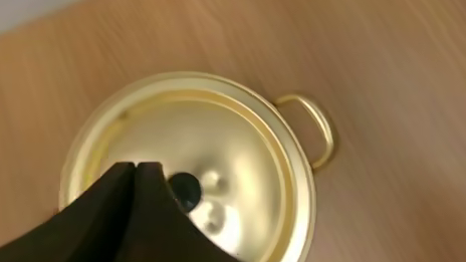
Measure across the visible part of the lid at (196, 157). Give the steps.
Real size ≈ 16.6 cm
Edges: (90, 117), (315, 203)
Size in the image = √((315 - 90)² + (203 - 117)²) = 241 px
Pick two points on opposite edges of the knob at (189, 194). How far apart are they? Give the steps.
Real size ≈ 2.3 cm
Edges: (179, 172), (195, 208)
Size in the image = √((195 - 179)² + (208 - 172)²) = 39 px
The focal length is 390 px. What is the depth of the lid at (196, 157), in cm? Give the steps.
Distance from the camera = focal length · real size / size in the image = 390 · 16.6 / 241 = 26.9 cm
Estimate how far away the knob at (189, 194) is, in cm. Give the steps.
Distance from the camera = focal length · real size / size in the image = 390 · 2.3 / 39 = 23.0 cm
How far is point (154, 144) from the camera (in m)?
0.278
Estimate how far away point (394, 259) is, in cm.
30.3
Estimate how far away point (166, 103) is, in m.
0.287
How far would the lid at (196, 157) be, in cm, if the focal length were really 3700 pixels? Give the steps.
Distance from the camera = focal length · real size / size in the image = 3700 · 16.6 / 241 = 254.9 cm
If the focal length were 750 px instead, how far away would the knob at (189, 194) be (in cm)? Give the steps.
Distance from the camera = focal length · real size / size in the image = 750 · 2.3 / 39 = 44.2 cm
